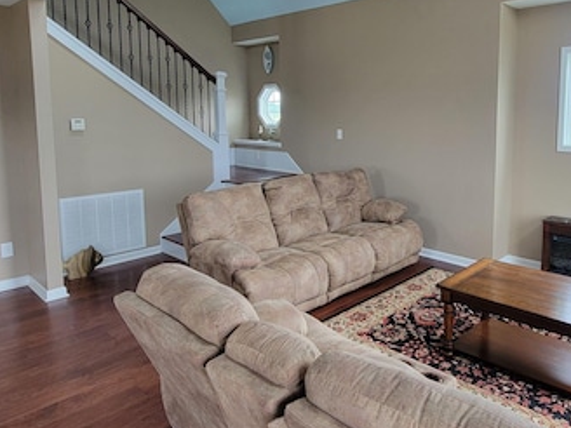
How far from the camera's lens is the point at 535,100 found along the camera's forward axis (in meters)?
3.73

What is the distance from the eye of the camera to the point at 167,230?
206 inches

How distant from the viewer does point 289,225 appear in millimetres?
3878

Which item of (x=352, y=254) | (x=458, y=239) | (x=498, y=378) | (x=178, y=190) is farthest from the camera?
(x=178, y=190)

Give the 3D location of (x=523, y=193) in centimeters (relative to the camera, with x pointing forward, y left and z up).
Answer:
(399, -230, 20)

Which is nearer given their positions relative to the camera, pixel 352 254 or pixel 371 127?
pixel 352 254

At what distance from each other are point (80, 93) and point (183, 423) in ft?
11.3

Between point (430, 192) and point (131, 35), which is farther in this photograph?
point (131, 35)

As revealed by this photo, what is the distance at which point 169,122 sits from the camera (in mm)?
5030

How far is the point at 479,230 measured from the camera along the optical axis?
13.3ft

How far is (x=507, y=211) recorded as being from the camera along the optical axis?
4.08 m

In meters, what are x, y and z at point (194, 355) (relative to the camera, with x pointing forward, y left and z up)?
(1.52, 0.25, -0.42)

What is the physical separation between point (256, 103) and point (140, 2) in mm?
2142

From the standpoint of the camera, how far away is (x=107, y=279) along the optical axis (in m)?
4.56

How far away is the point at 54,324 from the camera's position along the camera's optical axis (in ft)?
12.2

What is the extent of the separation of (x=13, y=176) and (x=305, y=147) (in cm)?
296

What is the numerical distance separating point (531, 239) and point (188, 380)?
11.7 ft

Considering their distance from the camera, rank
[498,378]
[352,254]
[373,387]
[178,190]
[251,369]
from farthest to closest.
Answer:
[178,190] > [352,254] > [498,378] > [251,369] > [373,387]

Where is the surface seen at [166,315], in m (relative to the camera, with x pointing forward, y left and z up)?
(1.73, 0.39, -0.33)

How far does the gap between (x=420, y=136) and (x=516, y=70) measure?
113 centimetres

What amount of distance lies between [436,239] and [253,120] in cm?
406

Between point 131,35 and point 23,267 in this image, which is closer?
point 23,267

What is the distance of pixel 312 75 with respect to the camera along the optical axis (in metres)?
5.41
